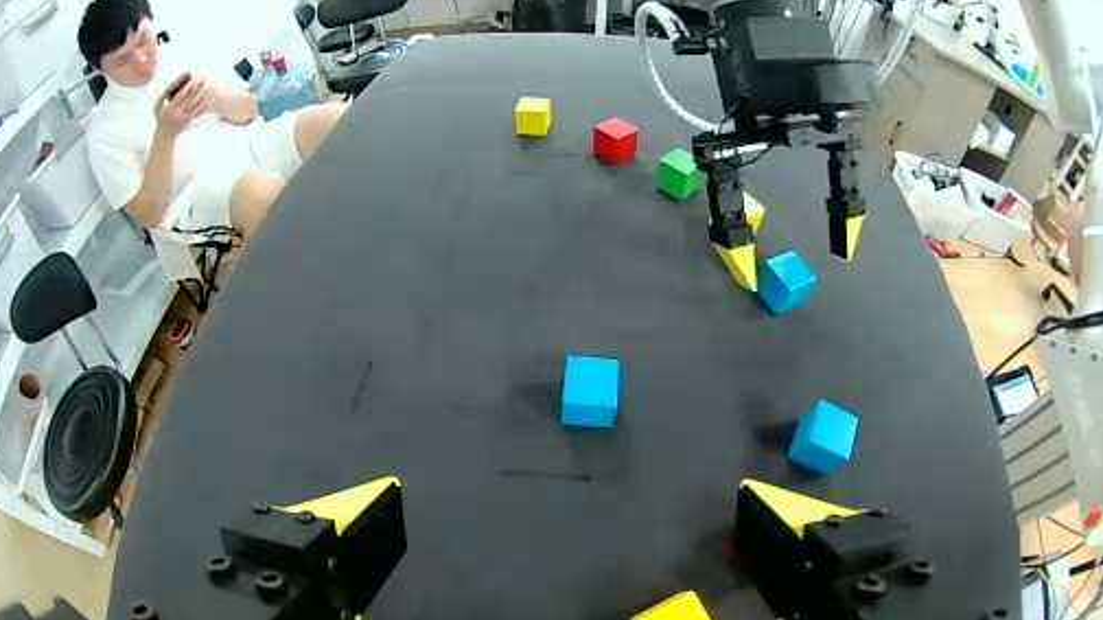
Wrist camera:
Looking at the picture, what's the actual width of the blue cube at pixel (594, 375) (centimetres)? Roughly 3.0 centimeters.
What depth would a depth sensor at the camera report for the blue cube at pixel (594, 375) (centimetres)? Roughly 25.6 centimeters.
